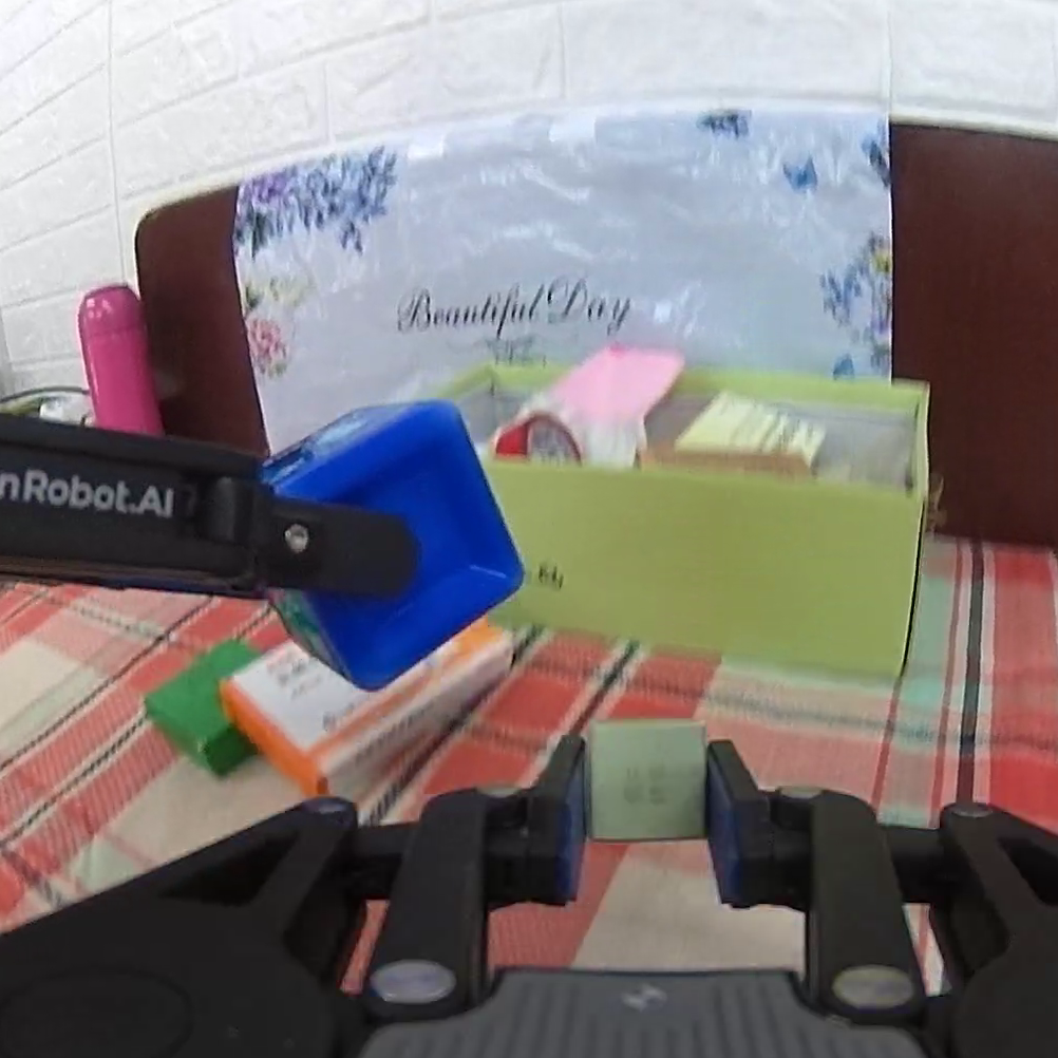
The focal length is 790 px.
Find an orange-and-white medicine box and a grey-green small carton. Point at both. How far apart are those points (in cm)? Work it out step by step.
Orange-and-white medicine box: at (388, 715), depth ≈ 29.2 cm
Grey-green small carton: at (645, 780), depth ≈ 12.9 cm
Offset across the image ≈ 10.2 cm
Depth offset = 29.2 − 12.9 = 16.3 cm
Distance = √(offset across the image² + depth offset²) = √(10.2² + 16.3²) = 19.2 cm
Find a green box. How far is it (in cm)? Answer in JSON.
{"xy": [202, 706], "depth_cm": 29.8}
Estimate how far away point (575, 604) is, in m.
0.362
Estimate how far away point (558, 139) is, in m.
0.424
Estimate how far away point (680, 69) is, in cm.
40.3
